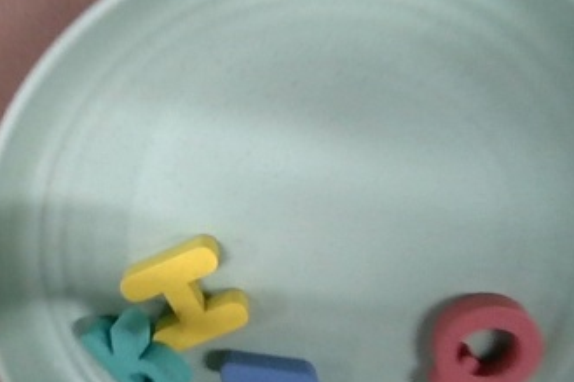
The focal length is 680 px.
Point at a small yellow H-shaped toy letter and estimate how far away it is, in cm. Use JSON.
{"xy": [168, 274], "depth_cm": 20.4}
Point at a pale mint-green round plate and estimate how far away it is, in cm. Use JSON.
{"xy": [405, 117], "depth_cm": 19.4}
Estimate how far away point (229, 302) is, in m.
0.207
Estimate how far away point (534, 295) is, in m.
0.208
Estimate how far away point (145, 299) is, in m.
0.215
